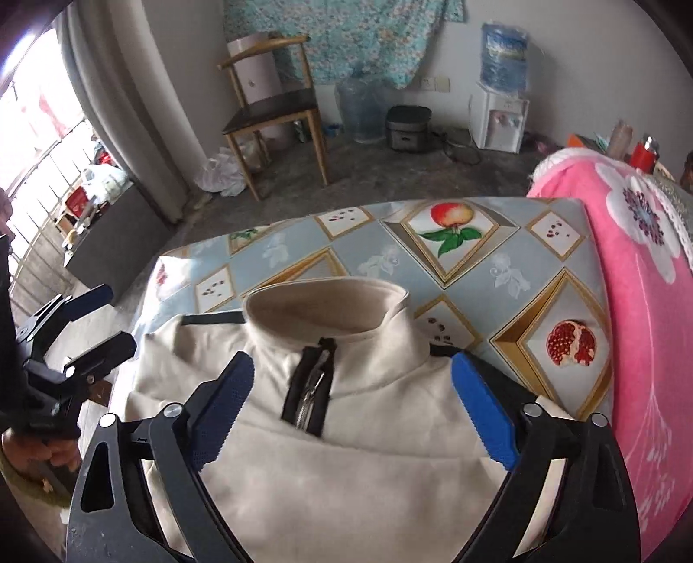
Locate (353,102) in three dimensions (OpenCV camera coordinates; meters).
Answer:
(0.008, -0.966, 1.178)

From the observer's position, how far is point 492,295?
0.801ft

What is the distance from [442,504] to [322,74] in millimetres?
1776

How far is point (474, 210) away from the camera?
0.31 metres

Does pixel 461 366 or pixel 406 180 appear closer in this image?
pixel 461 366

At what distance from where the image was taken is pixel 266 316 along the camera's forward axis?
24.9 centimetres

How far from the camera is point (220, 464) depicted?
0.642 ft

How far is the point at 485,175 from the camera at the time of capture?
3.566 feet

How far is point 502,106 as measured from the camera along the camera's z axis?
38.13 inches

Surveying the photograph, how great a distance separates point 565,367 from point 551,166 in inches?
14.75

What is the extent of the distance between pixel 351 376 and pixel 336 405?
3.0 cm

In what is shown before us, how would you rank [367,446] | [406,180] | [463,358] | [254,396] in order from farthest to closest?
1. [406,180]
2. [254,396]
3. [367,446]
4. [463,358]

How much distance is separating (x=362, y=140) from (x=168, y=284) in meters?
1.35

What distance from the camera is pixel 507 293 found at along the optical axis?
23.9cm

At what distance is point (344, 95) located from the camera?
1.16m

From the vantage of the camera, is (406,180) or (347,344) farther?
(406,180)

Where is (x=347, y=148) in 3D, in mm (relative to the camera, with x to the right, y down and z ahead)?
(-26, -760, 1352)

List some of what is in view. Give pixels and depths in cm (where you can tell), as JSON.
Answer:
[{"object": "pink flowered blanket", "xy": [650, 269]}, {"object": "grey-blue fruit-print cloth", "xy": [476, 259], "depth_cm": 27.1}]
